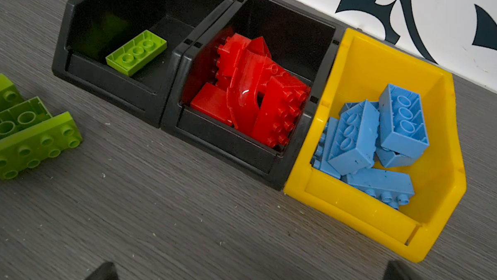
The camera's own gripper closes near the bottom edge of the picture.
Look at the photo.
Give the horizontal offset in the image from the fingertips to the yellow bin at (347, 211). Roughly 68 mm right.
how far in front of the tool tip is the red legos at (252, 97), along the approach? Approximately 174 mm.
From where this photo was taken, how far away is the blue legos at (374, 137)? About 234 mm.
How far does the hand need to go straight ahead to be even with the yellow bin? It's 103 mm.
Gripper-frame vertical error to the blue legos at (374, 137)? Move 32 mm down.
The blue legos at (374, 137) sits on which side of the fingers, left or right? Looks like right.
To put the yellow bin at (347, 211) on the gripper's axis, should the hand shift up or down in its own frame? It's down in the gripper's frame.
